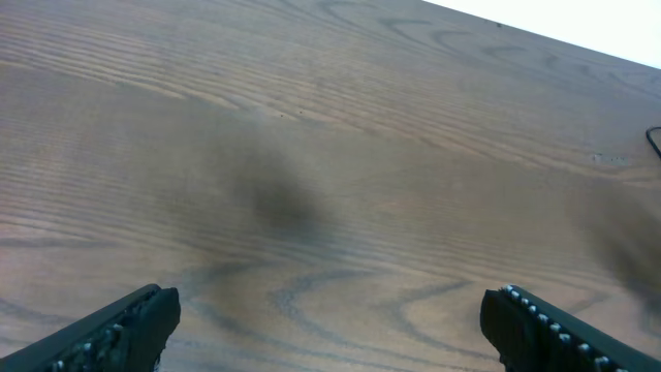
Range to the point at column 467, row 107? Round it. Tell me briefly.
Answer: About 51 cm.
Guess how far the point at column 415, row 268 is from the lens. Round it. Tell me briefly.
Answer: The depth is 37 cm.
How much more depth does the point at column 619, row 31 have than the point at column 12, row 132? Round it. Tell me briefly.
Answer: 36 cm more distance.
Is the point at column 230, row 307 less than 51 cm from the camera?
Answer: yes
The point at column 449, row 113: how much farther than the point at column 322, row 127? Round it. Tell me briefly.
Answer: Roughly 7 cm farther from the camera.
